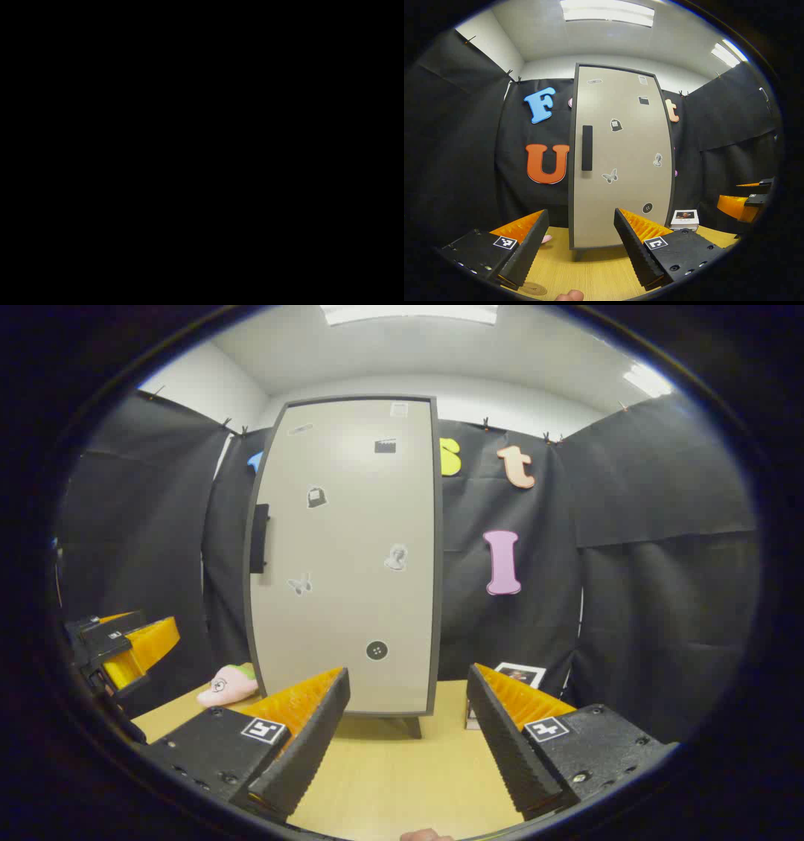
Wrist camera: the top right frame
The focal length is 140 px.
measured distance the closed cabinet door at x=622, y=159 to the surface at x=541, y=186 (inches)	23
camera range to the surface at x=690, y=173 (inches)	38
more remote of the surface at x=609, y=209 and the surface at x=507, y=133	surface at x=507, y=133
